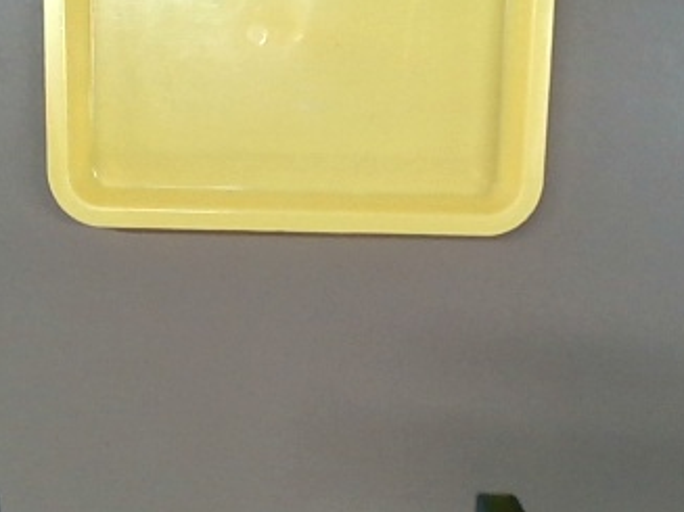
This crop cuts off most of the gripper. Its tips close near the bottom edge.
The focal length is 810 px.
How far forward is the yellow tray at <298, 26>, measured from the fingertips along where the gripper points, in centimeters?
41.5 cm

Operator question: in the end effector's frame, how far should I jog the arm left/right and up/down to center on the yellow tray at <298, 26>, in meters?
right: 0.015 m and up: 0.144 m

